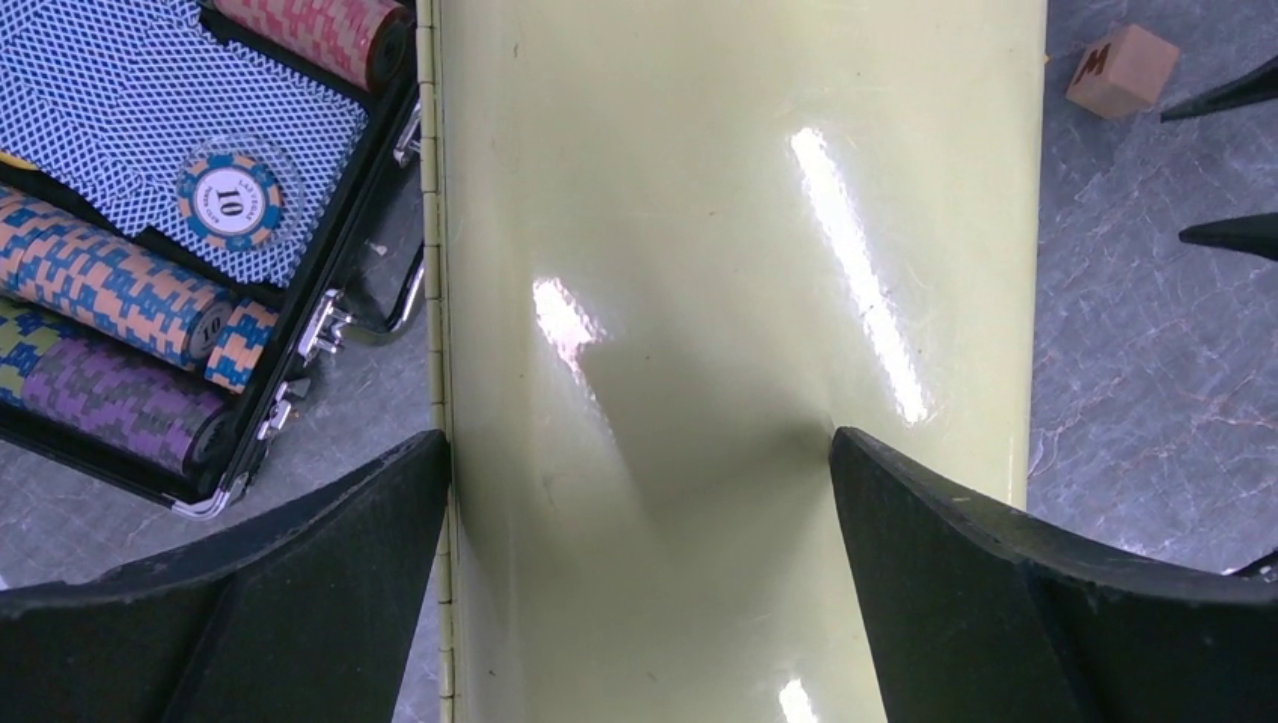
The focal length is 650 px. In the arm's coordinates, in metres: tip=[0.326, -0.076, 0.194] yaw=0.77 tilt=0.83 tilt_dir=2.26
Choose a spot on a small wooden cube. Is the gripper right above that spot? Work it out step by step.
Small wooden cube: at (1129, 59)
Where the gripper would land: (640, 445)
Error right in the image ≈ 0.254 m
Error up in the image ≈ 0.157 m
Image right, in the arm's axes = (cos(yaw), sin(yaw)) = (cos(0.77), sin(0.77)) = (0.718, 0.696)
Image up, in the arm's axes = (-sin(yaw), cos(yaw)) = (-0.696, 0.718)
Move = error right · image right + error up · image up = 0.254 · (0.718, 0.696) + 0.157 · (-0.696, 0.718) = (0.073, 0.290) m
New position = tip + move = (0.326, -0.076) + (0.073, 0.290) = (0.399, 0.214) m
Length of the move = √(0.073² + 0.290²) = 0.299 m
Lined up (within 0.02 m)? 0.299 ≥ 0.02, so no
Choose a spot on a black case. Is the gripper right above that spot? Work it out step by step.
Black case: at (201, 493)
Where the gripper would land: (640, 445)
Error right in the image ≈ -0.181 m
Error up in the image ≈ -0.045 m
Image right, in the arm's axes = (cos(yaw), sin(yaw)) = (cos(0.77), sin(0.77)) = (0.718, 0.696)
Image up, in the arm's axes = (-sin(yaw), cos(yaw)) = (-0.696, 0.718)
Move = error right · image right + error up · image up = -0.181 · (0.718, 0.696) + (-0.045) · (-0.696, 0.718) = (-0.099, -0.158) m
New position = tip + move = (0.326, -0.076) + (-0.099, -0.158) = (0.227, -0.234) m
Length of the move = √((-0.099)² + (-0.158)²) = 0.186 m
Lined up (within 0.02 m)? 0.186 ≥ 0.02, so no
